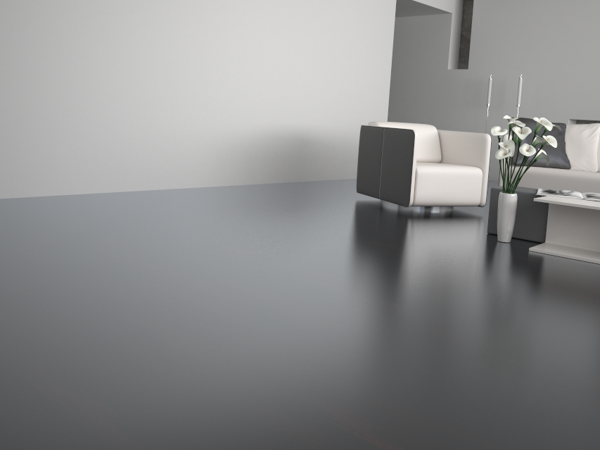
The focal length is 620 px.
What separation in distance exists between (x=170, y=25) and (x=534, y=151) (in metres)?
3.16

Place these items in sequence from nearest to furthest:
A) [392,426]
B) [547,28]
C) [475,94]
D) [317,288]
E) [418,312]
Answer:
1. [392,426]
2. [418,312]
3. [317,288]
4. [547,28]
5. [475,94]

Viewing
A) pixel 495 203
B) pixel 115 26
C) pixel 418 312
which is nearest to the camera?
pixel 418 312

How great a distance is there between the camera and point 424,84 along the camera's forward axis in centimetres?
886

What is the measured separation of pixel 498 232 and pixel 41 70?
3.37m

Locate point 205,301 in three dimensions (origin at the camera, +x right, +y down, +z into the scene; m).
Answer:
(-0.36, 0.28, 2.38)

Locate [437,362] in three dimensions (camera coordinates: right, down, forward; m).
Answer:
(0.42, 0.41, 1.94)

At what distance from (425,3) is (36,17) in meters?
5.25

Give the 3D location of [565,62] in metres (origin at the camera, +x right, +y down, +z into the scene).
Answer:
(3.28, -2.00, 7.51)

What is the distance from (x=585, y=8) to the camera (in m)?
7.28

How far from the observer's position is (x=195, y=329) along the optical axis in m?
2.08

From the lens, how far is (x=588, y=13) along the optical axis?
7.27m

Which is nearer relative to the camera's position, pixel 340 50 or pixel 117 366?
pixel 117 366

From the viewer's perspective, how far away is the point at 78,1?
4.48 meters

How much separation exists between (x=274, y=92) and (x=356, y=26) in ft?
5.03

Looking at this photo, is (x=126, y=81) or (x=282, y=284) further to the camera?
(x=126, y=81)

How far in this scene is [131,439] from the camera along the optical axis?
139cm

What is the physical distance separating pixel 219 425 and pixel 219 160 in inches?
176

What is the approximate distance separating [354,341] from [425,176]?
9.85 ft

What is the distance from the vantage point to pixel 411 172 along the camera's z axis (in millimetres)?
4812

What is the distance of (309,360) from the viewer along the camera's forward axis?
188cm

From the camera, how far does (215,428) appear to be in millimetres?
1462

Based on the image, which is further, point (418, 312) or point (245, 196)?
point (245, 196)
